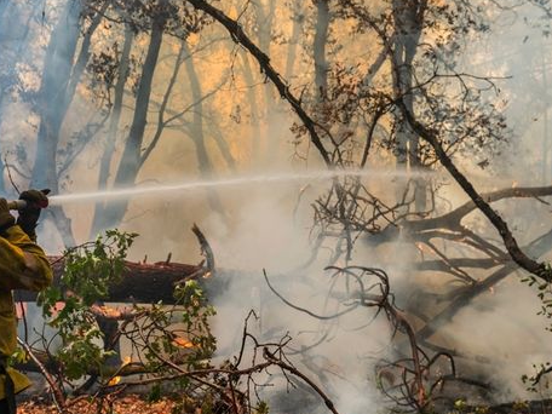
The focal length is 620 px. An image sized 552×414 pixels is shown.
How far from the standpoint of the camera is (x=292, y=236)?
44.8 ft

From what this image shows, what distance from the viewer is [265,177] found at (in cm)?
2071

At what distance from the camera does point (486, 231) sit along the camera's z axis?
77.3 feet

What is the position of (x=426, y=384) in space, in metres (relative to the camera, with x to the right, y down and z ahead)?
(1.67, 1.97, 7.08)

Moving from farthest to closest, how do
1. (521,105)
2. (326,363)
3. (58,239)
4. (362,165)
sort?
(521,105), (58,239), (326,363), (362,165)

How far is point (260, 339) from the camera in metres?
8.07

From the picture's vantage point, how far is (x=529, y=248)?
772cm

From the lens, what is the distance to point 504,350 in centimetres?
808

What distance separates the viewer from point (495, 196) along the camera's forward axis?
24.7 ft

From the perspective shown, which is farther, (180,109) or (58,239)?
(180,109)

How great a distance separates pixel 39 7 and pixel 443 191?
58.8ft

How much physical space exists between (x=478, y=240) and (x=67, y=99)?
1346cm

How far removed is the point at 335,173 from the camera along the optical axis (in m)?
6.55

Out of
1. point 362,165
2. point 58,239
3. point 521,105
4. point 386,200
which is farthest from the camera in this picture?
point 521,105

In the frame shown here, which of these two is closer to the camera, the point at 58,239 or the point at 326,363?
the point at 326,363

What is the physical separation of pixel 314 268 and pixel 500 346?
2.80m

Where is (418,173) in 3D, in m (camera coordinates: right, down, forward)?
(2.56, -0.60, 11.35)

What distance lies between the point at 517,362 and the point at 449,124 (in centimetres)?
850

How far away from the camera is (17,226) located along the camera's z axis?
3179 mm

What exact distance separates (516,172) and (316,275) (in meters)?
21.9

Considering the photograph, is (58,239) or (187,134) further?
(187,134)

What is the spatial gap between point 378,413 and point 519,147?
2527 cm

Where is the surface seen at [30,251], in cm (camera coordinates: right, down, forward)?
(-125, 23, 311)
